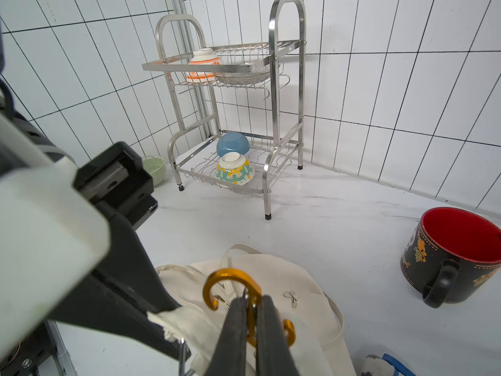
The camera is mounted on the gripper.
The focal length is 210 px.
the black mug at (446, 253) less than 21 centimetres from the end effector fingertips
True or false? false
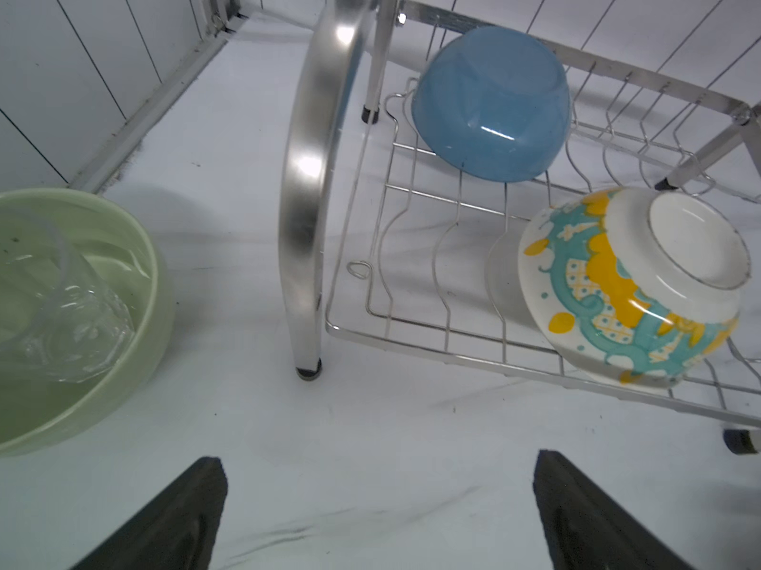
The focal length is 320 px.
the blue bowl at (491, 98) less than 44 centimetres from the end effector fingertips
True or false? true
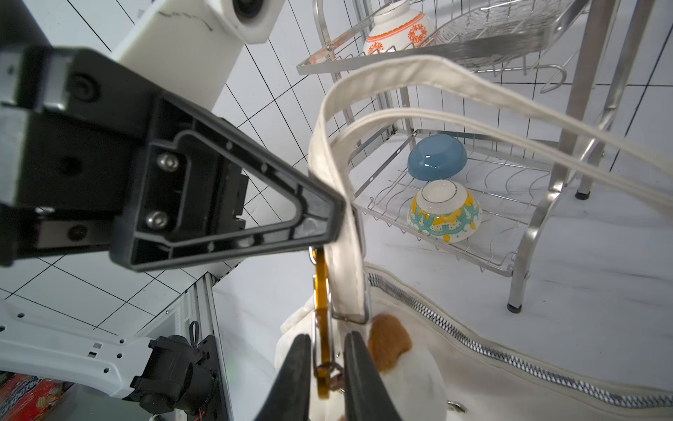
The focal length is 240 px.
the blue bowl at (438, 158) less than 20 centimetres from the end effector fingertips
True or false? false
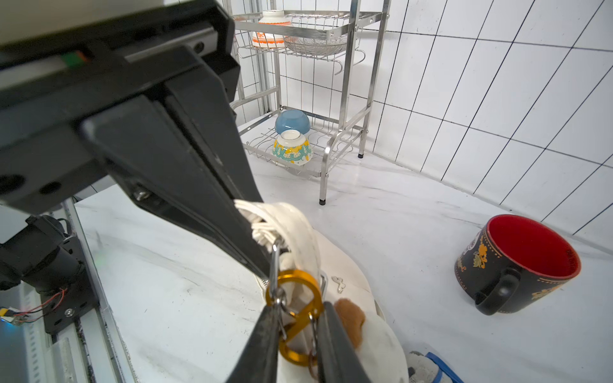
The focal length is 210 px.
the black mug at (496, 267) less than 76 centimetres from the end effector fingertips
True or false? true
